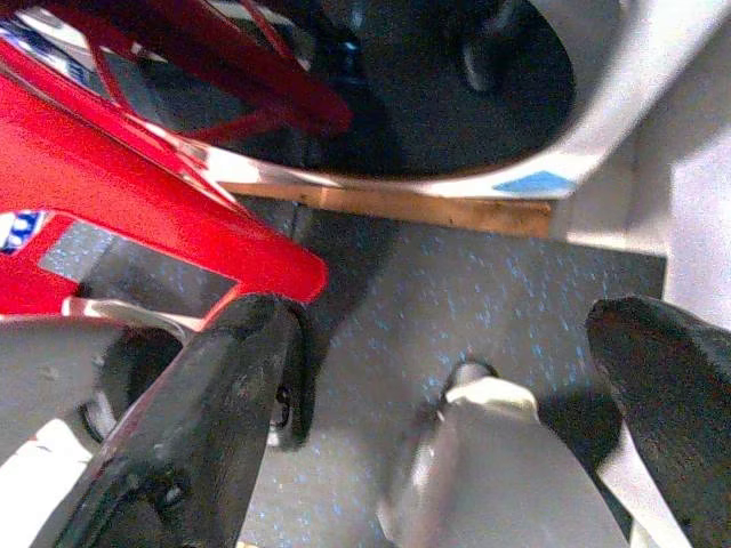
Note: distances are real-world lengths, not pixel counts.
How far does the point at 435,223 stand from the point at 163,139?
40.8cm

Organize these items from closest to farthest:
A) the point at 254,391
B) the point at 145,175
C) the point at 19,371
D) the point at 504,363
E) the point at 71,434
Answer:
the point at 254,391 < the point at 19,371 < the point at 71,434 < the point at 145,175 < the point at 504,363

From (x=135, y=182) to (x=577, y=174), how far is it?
46.7cm

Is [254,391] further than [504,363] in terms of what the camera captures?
No

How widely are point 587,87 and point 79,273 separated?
2.421 ft

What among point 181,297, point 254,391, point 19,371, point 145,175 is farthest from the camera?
point 181,297

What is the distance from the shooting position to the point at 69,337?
0.255 m

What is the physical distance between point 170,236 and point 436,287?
344 millimetres

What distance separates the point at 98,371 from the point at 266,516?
1.514 ft

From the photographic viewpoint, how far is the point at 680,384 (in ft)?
0.233

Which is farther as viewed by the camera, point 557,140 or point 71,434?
point 557,140

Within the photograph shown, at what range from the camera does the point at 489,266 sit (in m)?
0.597

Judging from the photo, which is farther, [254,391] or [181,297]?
[181,297]

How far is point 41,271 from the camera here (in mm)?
663

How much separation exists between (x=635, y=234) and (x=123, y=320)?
2.189 feet

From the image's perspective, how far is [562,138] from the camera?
40.2 centimetres

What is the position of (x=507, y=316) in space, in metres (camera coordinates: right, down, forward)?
(0.180, 0.061, 0.586)

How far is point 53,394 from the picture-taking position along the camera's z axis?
0.233 meters

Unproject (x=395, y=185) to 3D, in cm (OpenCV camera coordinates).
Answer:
(4.0, -11.1, 61.8)

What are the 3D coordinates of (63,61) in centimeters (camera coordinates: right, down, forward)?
(-40.1, -27.5, 61.1)

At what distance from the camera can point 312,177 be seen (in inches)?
26.26

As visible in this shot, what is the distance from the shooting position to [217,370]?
0.066m

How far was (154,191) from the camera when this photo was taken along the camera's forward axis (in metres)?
0.353
